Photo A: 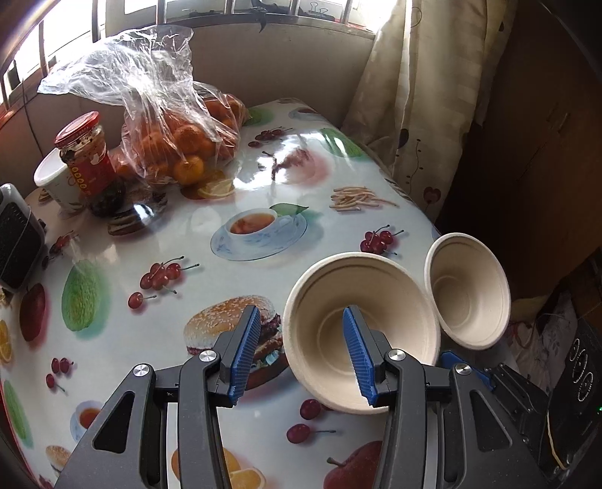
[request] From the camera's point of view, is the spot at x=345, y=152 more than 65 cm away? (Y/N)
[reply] N.
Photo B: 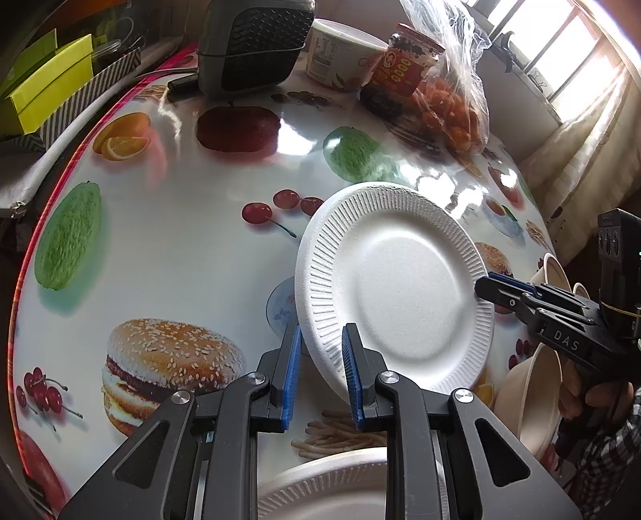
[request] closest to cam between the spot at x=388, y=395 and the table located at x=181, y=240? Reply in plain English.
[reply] It's the spot at x=388, y=395.
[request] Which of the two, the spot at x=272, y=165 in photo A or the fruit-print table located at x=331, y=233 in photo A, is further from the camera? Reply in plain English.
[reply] The spot at x=272, y=165 in photo A.
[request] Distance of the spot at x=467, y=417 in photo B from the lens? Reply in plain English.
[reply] It's about 5.3 cm away.
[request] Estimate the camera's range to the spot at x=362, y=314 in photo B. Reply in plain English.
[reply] Roughly 14.8 cm.
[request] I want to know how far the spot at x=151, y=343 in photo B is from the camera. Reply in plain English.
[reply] 11.2 cm, roughly.
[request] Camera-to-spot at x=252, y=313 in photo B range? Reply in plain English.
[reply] It's about 13.8 cm away.
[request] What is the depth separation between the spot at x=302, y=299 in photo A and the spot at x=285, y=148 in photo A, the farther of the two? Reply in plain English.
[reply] Just about 16.8 cm.
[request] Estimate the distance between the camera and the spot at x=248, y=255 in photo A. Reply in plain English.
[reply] It's 23.5 cm away.
